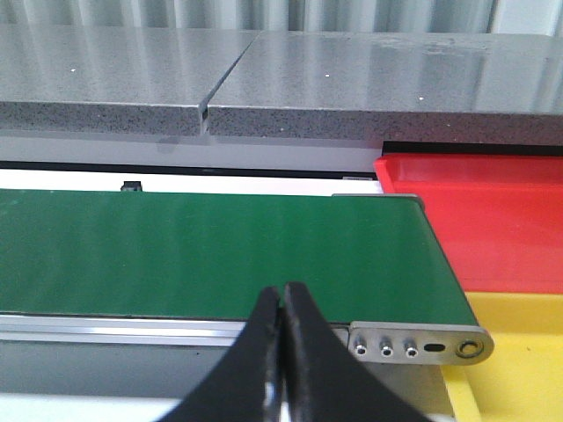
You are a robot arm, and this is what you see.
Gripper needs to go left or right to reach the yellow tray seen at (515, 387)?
Right
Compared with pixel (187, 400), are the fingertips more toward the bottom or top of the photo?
Top
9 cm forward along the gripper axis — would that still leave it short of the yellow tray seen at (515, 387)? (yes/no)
Yes
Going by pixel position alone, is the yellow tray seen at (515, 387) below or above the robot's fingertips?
Below
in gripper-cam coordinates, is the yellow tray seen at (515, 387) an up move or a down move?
Down
